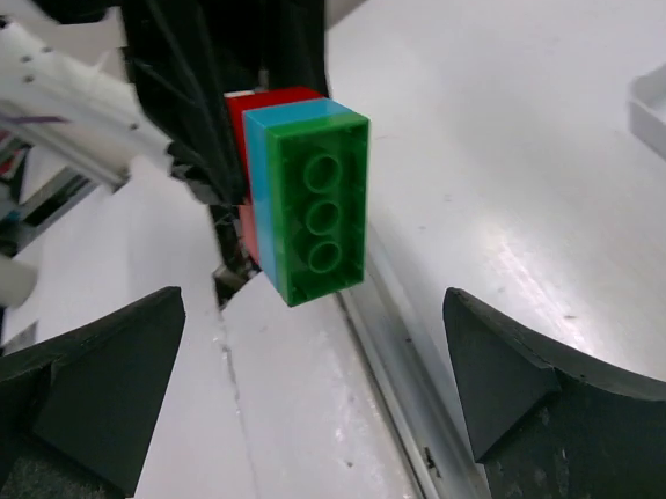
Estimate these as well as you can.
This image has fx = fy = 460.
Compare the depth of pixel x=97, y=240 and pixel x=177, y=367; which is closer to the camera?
pixel x=177, y=367
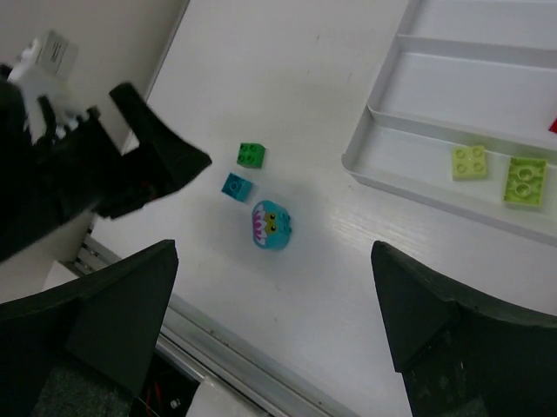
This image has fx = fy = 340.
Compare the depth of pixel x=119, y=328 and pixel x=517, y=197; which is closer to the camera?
pixel x=119, y=328
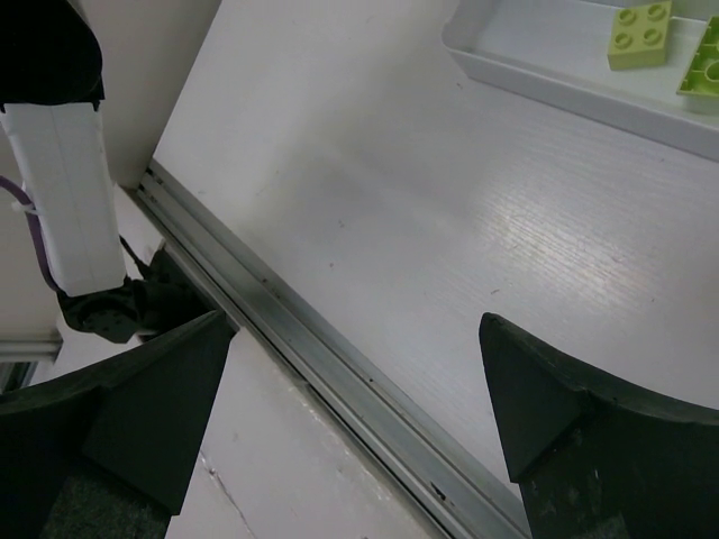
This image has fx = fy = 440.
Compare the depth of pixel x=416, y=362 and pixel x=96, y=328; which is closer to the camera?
pixel x=416, y=362
